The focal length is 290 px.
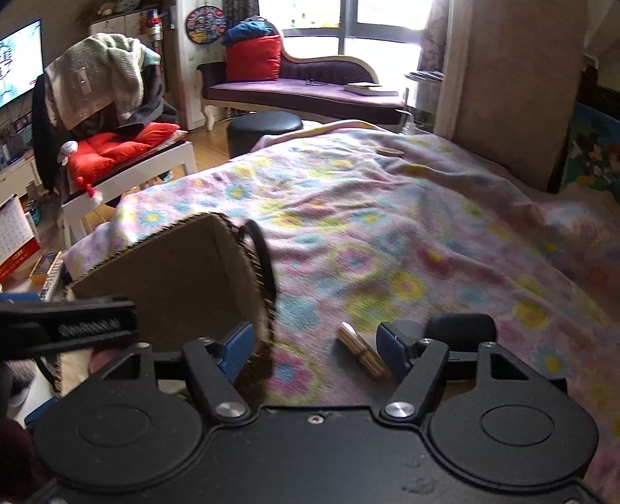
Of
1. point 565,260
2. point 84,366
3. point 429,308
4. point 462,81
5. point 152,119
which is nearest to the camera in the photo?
point 84,366

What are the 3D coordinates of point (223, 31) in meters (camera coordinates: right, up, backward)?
(-0.781, 1.850, -1.763)

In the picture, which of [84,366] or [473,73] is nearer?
[84,366]

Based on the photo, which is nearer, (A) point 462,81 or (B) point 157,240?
(B) point 157,240

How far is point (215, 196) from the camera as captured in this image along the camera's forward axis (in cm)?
57.6

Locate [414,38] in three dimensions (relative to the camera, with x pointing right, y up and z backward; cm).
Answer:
(60.9, 135.9, -135.9)

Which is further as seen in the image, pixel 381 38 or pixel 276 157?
pixel 381 38

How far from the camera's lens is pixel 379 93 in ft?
4.402

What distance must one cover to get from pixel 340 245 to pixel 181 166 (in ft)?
2.232

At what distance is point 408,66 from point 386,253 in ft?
5.578

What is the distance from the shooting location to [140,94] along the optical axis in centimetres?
78.8

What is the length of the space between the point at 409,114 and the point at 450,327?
103.2 centimetres

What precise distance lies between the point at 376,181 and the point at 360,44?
5.514 ft

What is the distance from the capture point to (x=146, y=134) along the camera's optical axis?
70.7 centimetres

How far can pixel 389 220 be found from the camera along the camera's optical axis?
0.457m

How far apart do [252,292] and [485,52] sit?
859mm

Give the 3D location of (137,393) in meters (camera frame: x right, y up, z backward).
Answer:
(-0.044, -0.033, -0.054)

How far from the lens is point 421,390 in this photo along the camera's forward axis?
62 mm

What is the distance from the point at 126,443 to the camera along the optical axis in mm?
38

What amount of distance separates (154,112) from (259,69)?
3.986 ft

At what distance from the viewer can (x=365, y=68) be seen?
154.1cm

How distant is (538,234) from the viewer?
46.3 cm

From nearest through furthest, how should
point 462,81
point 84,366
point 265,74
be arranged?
point 84,366 < point 462,81 < point 265,74
